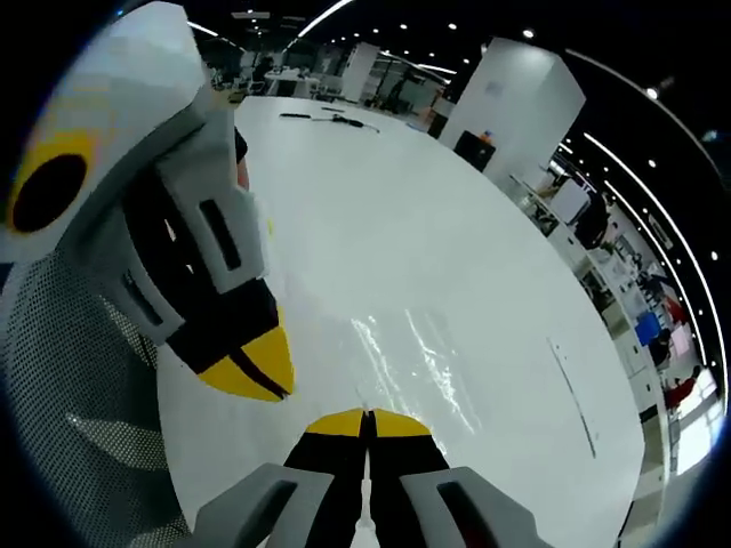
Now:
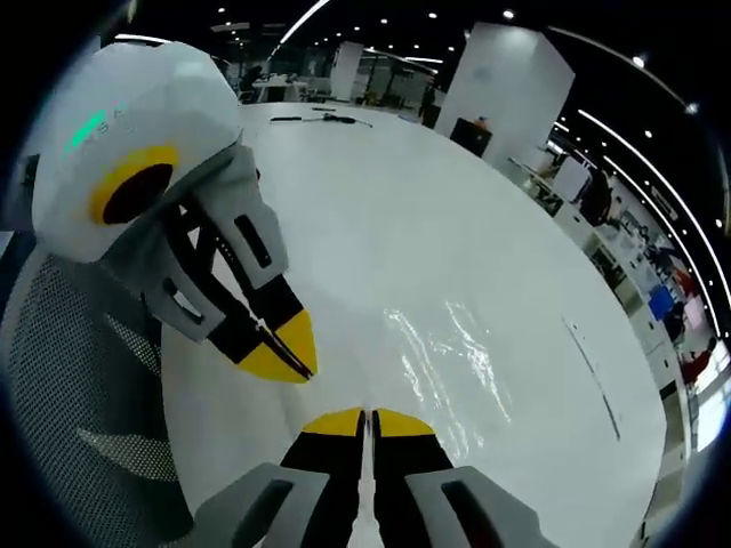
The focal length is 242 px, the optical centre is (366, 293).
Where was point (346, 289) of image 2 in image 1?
[335, 294]
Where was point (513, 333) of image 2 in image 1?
[492, 350]
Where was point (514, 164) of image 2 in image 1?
[514, 182]
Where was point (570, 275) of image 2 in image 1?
[556, 297]
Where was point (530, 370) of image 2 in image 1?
[506, 386]
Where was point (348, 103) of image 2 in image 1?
[357, 104]
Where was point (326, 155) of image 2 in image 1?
[328, 157]
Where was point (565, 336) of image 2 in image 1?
[545, 356]
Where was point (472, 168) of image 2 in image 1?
[471, 182]
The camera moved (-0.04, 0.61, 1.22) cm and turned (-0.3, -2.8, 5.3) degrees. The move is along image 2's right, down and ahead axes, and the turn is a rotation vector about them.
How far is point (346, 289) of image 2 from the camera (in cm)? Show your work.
Match in image 1: (335, 294)
Lens distortion: small
Without the rotation = (335, 294) rotated by (0.3, 2.8, -5.3) degrees = (347, 295)
Shift in y = 295 - 289 = 6 px, too small to triangulate
Estimated depth ~ 26.9 cm
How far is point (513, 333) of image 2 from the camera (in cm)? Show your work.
Match in image 1: (492, 350)
Lens distortion: too large to triangulate
Estimated depth ~ 29.0 cm
